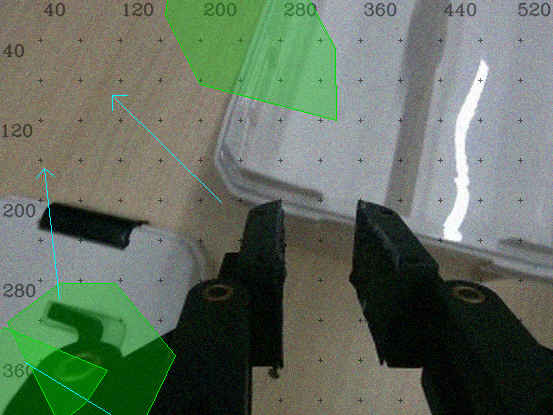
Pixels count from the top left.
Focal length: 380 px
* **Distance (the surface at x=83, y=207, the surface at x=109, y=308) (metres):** 0.099
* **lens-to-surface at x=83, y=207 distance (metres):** 0.308
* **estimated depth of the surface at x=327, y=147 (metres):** 0.287
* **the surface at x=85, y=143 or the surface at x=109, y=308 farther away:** surface at x=85, y=143
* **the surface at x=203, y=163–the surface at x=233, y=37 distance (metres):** 0.133
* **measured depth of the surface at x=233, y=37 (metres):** 0.354
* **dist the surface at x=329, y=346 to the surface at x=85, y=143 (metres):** 0.262
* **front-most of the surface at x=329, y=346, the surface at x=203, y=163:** surface at x=329, y=346
